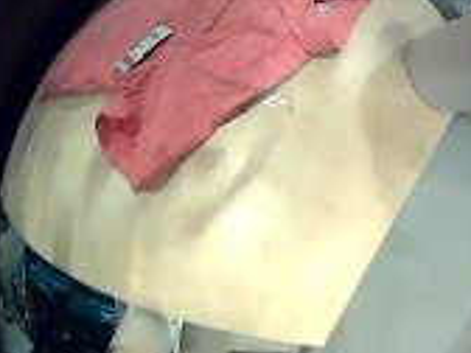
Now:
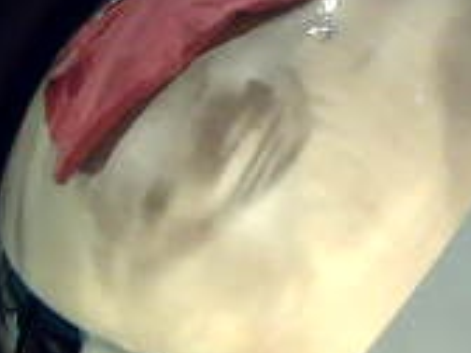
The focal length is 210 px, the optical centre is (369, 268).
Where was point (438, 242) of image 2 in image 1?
[380, 229]
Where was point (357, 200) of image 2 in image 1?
[317, 204]
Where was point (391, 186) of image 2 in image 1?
[338, 194]
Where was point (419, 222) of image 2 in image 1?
[361, 216]
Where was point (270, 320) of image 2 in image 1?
[268, 285]
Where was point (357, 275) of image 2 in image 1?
[323, 253]
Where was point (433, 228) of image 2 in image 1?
[373, 219]
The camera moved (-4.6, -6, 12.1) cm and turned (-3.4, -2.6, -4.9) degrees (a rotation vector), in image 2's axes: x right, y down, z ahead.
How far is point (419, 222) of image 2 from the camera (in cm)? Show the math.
In image 1: (361, 216)
Lens distortion: small
With the camera's turn undone = (361, 216) rotated by (3.4, 2.6, 4.9) degrees = (376, 202)
Shift in x = 376 - 419 = -43 px
Pixels from centre = 376 - 369 = 7 px
Depth = (focal length * move right - pixels from centre * move ahead) / shift = (210 * (-4.6) - 7 * 12.1) / (-43) = (-966 - 84.7) / (-43) = -1050.7 / (-43) = 24.4 cm
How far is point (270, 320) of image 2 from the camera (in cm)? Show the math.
In image 1: (268, 285)
Lens distortion: too large to triangulate
Estimated depth ~ 20.6 cm
